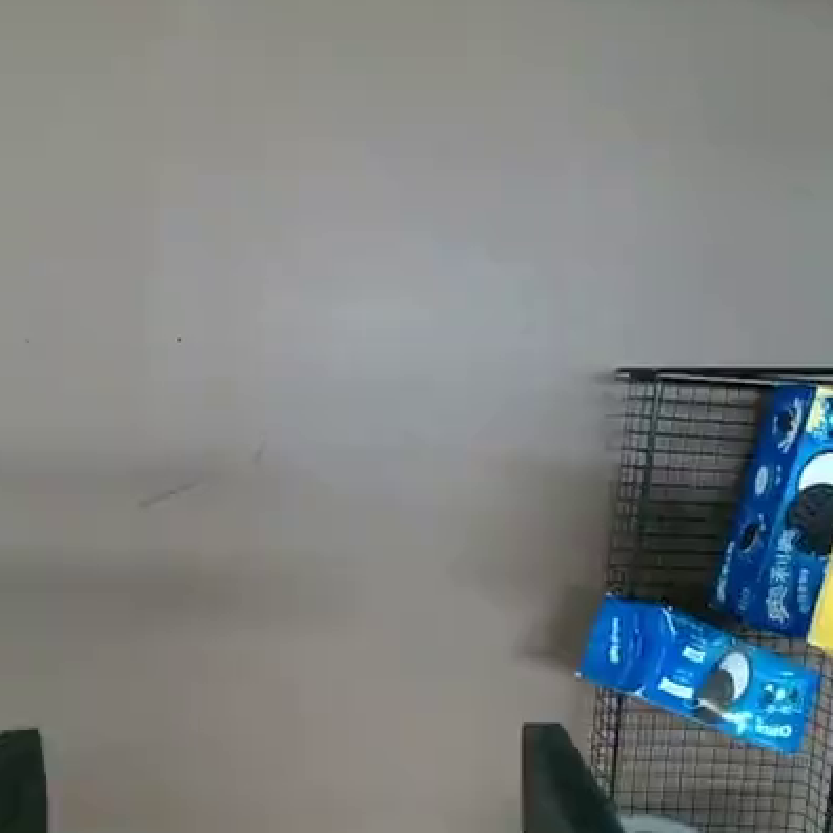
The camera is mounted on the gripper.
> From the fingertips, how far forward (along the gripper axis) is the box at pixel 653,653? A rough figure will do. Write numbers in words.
thirty-three centimetres
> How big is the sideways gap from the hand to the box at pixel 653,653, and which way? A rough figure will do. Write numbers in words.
twenty centimetres right
